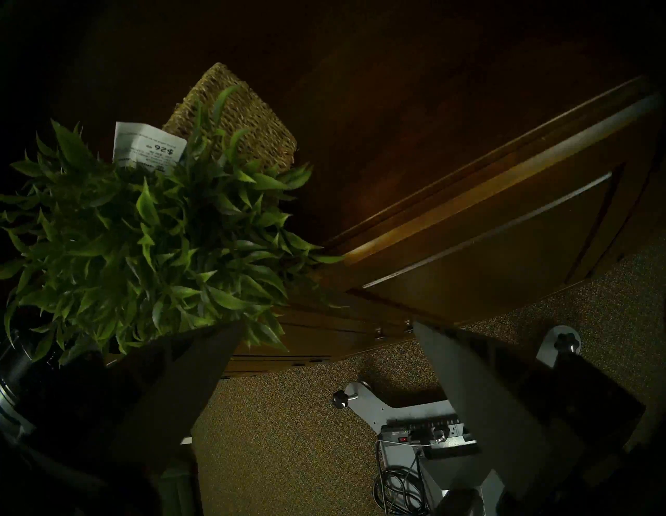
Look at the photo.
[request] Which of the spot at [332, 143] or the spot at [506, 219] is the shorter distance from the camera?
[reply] The spot at [506, 219]
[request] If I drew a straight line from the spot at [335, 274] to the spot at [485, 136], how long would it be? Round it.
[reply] 16 centimeters
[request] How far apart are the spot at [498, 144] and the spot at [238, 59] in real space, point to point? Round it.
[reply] 34 centimeters
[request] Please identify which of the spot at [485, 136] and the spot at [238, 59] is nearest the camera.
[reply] The spot at [485, 136]
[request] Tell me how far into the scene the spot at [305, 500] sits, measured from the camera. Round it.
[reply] 93 centimeters
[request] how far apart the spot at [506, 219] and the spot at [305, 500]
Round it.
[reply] 135 centimeters
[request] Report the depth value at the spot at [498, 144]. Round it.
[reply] 15 centimeters
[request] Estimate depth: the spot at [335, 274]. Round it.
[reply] 24 centimeters
